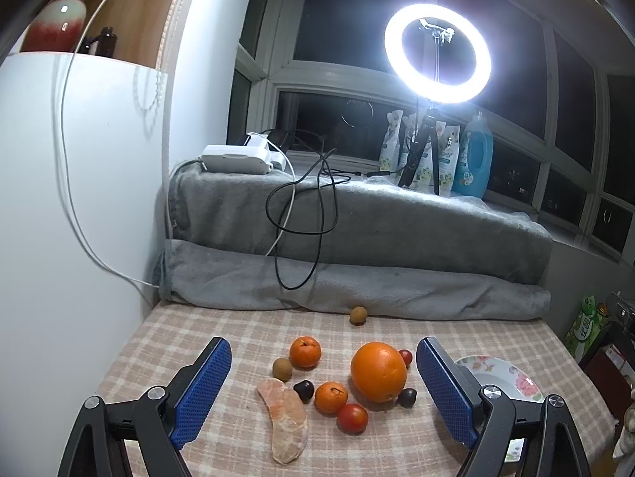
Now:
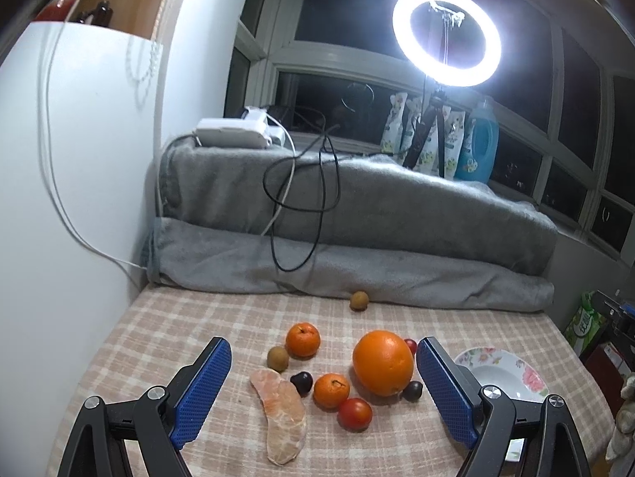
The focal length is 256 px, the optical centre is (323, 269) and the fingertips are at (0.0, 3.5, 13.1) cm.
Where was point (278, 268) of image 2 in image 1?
[282, 287]
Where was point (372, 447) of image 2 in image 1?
[369, 449]
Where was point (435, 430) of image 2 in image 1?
[429, 434]
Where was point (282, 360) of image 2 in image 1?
[286, 370]
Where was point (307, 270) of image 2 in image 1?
[309, 287]
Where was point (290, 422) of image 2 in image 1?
[293, 425]
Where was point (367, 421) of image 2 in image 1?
[364, 425]
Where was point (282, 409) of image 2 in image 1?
[286, 414]
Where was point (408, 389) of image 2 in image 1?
[402, 395]
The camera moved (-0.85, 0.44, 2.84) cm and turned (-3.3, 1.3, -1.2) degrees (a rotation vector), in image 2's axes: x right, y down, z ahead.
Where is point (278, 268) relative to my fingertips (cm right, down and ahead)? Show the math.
In image 1: (282, 287)
Lens distortion: small
With the camera's turn undone = (282, 287) rotated by (3.3, -1.3, 1.2) degrees = (276, 271)
Parallax in y = 271 − 268 = 3 px, too small to triangulate
Estimated depth ≈ 37.4 cm
Right of the camera = (x − centre x) × depth ÷ focal length = (278 − 323) × 37.4 ÷ 256 = -6.6 cm
Down from the camera = (y − centre y) × depth ÷ focal length = (268 − 269) × 37.4 ÷ 256 = -0.1 cm
From the fingertips = (right, down, depth) − fingertips = (-6.6, -0.1, 37.4) − (0.0, 3.5, 13.1) = (-6.6, -3.6, 24.3) cm
Would closing now pinch that exact spot? no
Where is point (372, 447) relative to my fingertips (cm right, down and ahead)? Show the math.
In image 1: (369, 449)
Lens distortion: too large to triangulate
Estimated depth ≈ 20.0 cm
Right of the camera ≈ 4.7 cm
Down from the camera ≈ 17.2 cm
From the fingertips = (right, down, depth) − fingertips = (4.7, 17.2, 20.0) − (0.0, 3.5, 13.1) = (4.7, 13.7, 6.9) cm
Would closing now pinch that exact spot? no
